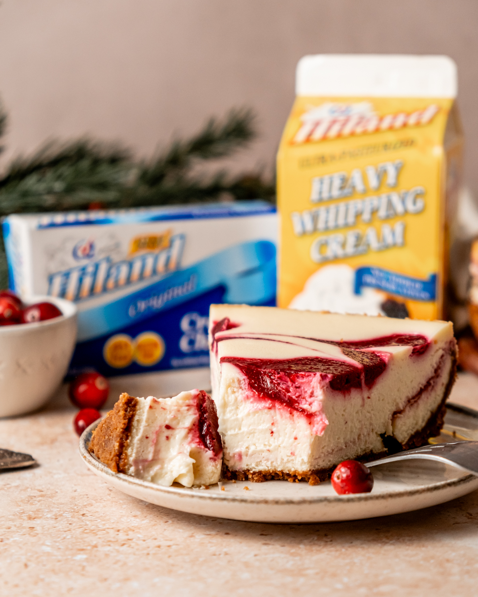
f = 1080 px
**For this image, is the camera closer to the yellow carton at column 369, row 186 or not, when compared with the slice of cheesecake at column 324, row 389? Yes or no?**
No.

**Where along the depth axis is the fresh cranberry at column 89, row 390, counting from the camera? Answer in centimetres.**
Estimated at 44.9 centimetres.

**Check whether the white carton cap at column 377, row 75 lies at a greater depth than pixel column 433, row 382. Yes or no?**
Yes.

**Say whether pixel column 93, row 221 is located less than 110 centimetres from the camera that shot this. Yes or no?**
Yes.

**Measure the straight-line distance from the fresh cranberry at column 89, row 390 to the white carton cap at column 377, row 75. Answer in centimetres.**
They're about 18.8 centimetres apart.

